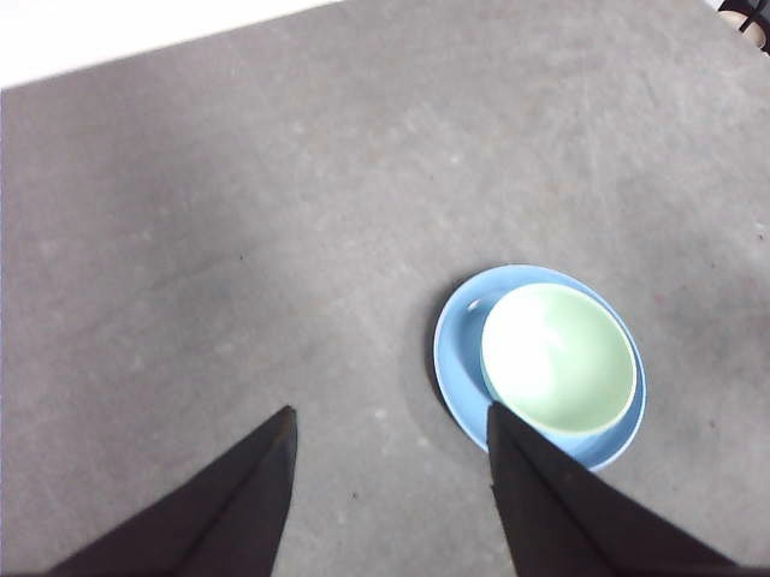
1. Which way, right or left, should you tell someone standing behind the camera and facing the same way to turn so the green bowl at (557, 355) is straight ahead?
right
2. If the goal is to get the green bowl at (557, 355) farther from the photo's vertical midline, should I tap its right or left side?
left
